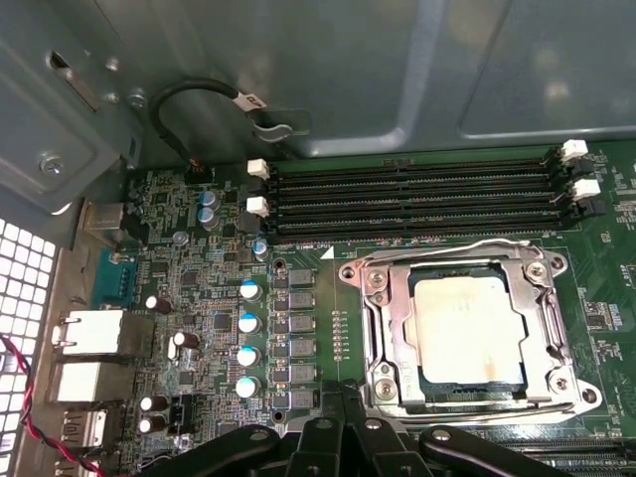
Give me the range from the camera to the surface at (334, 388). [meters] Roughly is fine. 0.15 meters.
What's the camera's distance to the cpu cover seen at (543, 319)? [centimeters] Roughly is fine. 16 centimeters.
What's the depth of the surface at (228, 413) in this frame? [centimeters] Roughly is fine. 17 centimeters.
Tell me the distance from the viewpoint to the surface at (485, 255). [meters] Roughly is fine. 0.18 meters.
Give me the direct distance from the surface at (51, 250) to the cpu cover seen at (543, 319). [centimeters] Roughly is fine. 20 centimeters.
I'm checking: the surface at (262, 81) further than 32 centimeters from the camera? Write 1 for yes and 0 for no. 0
